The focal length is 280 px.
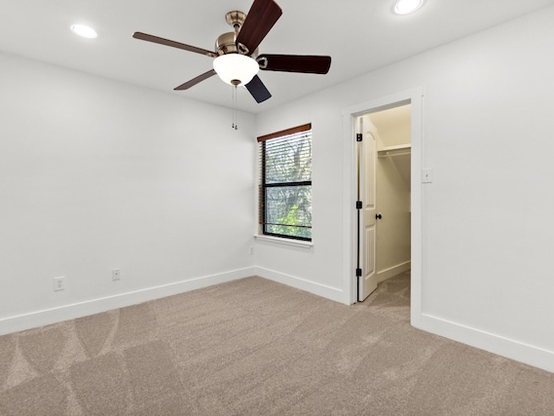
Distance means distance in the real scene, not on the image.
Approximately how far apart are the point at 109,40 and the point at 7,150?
4.31 feet

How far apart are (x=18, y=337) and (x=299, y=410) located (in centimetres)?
243

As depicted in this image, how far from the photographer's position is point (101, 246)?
2.90 meters

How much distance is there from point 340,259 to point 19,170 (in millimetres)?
3232

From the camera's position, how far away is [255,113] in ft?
13.9

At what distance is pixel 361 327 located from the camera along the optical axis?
101 inches

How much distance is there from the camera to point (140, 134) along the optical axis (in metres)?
3.13

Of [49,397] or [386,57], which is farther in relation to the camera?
[386,57]

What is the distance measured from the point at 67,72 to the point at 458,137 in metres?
3.58

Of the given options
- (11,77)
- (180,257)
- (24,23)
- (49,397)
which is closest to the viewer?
(49,397)

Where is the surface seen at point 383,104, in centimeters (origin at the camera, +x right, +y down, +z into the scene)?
(102, -99, 276)

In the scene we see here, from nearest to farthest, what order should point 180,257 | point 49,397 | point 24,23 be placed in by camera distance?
point 49,397
point 24,23
point 180,257

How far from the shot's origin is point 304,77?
296 cm

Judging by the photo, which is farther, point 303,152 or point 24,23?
point 303,152

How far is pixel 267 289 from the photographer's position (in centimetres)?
360

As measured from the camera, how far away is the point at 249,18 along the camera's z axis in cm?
138

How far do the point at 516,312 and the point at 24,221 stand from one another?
407cm

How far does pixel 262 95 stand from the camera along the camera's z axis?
7.08ft

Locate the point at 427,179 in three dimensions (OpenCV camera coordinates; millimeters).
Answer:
(1301, -243, 2485)

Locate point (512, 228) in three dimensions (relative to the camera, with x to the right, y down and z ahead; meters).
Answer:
(1.71, 0.15, 2.11)

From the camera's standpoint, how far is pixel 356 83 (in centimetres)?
298

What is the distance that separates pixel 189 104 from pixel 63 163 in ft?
5.11

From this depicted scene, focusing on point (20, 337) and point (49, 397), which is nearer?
point (49, 397)
